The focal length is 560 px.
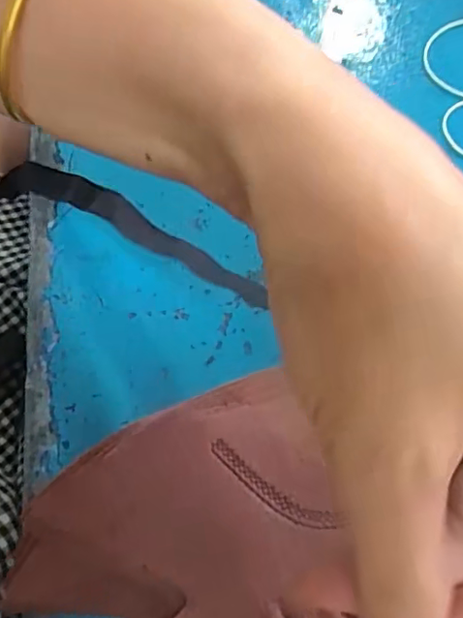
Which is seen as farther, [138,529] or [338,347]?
[138,529]

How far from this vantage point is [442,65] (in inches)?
11.00

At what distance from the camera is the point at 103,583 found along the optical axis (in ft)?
0.61

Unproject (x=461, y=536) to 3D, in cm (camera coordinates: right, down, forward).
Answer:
(5.5, 5.4, 13.4)

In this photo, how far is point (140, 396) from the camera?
227 mm

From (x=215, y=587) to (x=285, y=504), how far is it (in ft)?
0.11

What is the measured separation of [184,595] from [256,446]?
0.161 feet

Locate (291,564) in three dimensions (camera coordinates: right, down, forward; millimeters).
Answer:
(18, 78, 175)

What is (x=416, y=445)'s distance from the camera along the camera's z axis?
3.89 inches

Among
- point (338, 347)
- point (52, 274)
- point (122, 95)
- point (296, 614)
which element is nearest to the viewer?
point (338, 347)

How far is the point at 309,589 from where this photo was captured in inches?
5.29

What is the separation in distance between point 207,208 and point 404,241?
16.5 centimetres

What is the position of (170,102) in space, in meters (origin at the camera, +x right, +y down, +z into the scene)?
(-0.014, -0.046, 0.124)

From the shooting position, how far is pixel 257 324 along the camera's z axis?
0.768ft

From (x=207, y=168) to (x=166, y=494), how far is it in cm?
11.0

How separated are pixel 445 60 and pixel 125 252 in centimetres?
19.0

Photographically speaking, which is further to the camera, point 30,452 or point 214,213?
point 214,213

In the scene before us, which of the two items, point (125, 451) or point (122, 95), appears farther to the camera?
point (125, 451)

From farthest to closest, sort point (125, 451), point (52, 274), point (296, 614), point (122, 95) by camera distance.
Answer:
point (52, 274), point (125, 451), point (296, 614), point (122, 95)

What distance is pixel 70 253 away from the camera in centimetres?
25.1

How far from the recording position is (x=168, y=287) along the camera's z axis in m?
0.24

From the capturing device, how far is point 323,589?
13.3cm
